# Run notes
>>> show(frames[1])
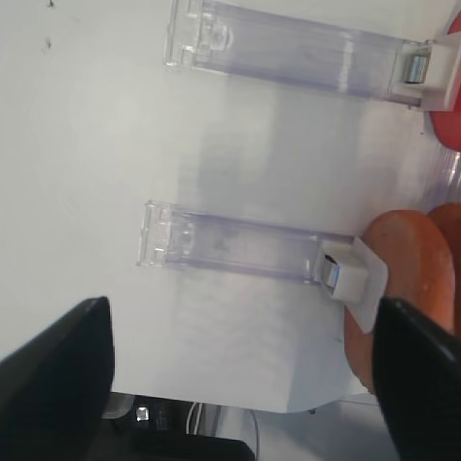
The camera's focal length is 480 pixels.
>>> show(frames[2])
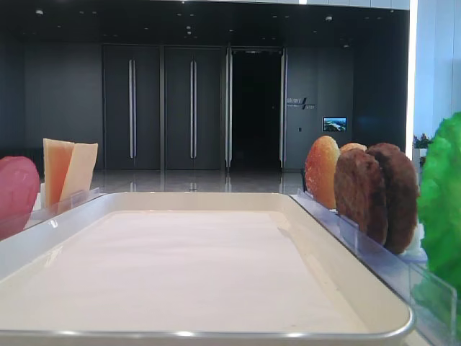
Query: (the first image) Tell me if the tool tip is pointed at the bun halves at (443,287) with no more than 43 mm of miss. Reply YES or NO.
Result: NO
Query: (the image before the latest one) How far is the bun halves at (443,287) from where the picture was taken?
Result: 203 mm
